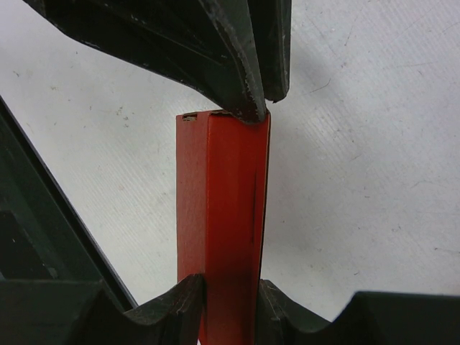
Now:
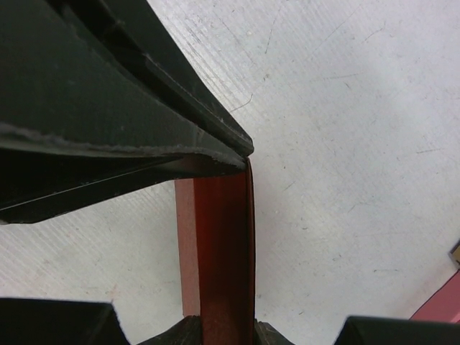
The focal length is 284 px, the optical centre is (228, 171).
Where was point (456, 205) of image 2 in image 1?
out of view
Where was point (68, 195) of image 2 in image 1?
on the gripper
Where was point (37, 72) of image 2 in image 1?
out of view
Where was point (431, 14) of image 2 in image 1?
out of view
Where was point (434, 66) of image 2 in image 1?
out of view
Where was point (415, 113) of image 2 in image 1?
out of view
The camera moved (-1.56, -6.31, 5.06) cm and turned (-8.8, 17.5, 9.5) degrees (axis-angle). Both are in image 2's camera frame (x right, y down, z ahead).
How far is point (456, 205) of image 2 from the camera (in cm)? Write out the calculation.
In image 1: out of view, so can't triangulate
Depth ≈ 22.1 cm
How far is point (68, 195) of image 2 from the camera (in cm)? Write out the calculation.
In image 1: it moves with the camera, so can't triangulate
Depth ≈ 7.8 cm
